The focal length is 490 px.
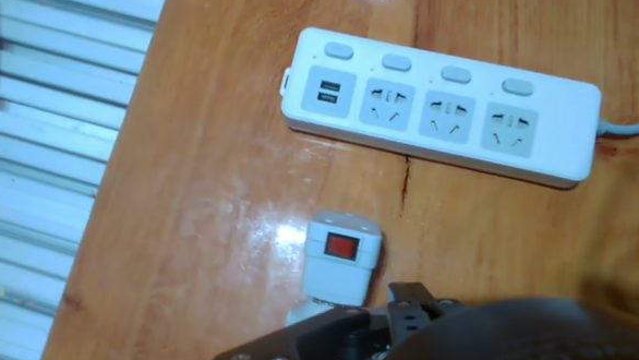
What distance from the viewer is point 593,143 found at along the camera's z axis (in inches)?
13.06

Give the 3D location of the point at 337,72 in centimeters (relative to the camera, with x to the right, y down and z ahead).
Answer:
(1.3, -7.6, 35.0)

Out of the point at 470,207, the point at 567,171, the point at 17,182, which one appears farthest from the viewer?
the point at 17,182

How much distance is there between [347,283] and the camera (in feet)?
0.936

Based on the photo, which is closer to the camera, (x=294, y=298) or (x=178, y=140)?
(x=294, y=298)

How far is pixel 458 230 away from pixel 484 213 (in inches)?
0.91

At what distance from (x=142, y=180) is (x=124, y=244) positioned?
0.161 feet

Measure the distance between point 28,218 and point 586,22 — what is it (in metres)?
0.450

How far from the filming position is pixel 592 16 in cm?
38.3

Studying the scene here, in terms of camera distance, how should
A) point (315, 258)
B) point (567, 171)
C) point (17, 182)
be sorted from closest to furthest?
1. point (315, 258)
2. point (567, 171)
3. point (17, 182)

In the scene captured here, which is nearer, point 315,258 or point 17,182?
point 315,258

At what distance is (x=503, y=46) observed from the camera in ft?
1.250

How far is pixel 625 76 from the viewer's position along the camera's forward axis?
37.2 cm

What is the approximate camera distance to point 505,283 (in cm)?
34.6

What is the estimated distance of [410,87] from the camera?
0.345 m

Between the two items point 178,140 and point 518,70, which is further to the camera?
point 178,140

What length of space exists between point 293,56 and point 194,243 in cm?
16.3

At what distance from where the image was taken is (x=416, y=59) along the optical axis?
34.9 cm

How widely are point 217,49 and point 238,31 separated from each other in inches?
0.88

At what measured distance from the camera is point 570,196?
355 mm

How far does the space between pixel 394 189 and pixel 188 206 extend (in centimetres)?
15.4

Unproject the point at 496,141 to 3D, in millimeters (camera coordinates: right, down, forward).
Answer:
(120, -26, 335)

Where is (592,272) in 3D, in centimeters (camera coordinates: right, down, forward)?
(19.1, 6.4, 34.4)
